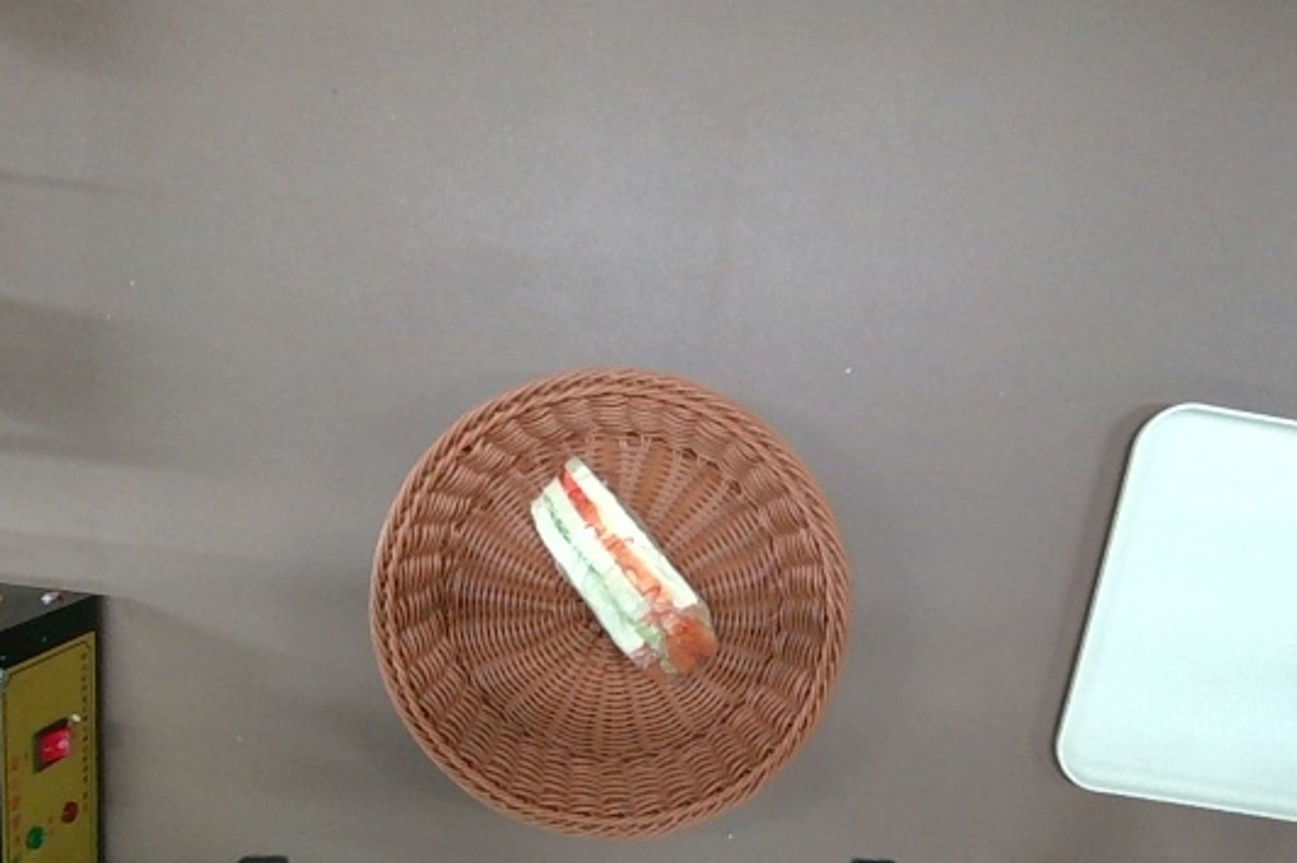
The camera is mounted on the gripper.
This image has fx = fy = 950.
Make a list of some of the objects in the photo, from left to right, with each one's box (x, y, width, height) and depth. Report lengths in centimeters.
- brown wicker basket: [371, 371, 480, 465]; 62.8 cm
- wrapped sandwich: [531, 458, 186, 215]; 50.5 cm

